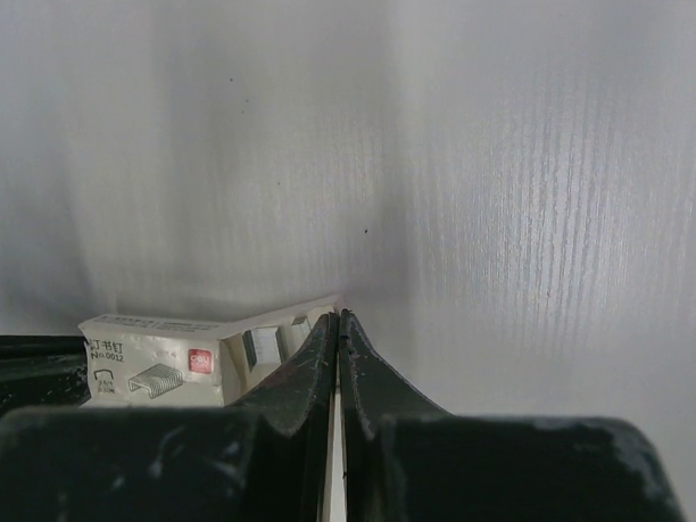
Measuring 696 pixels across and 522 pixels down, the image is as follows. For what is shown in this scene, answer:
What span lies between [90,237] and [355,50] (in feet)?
0.391

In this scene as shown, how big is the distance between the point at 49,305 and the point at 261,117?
118 mm

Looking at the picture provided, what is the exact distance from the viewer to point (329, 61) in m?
0.139

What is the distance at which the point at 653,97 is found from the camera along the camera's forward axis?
0.410 feet

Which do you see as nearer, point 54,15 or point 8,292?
point 54,15

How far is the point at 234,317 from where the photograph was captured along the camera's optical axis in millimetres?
165

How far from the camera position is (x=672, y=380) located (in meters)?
0.142

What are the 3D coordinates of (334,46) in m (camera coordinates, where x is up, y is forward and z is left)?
(0.066, 0.137, 0.004)

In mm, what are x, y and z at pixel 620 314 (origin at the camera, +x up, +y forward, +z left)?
(-17, 140, -87)

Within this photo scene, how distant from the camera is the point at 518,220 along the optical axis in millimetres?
139

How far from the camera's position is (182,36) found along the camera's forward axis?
14.5 cm

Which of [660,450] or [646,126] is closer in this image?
[646,126]

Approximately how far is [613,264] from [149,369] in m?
0.157

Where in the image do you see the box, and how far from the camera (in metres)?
[157, 355], 0.152 metres

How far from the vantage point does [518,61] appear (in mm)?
129

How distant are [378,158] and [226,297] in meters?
0.074

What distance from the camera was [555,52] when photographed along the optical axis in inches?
5.00
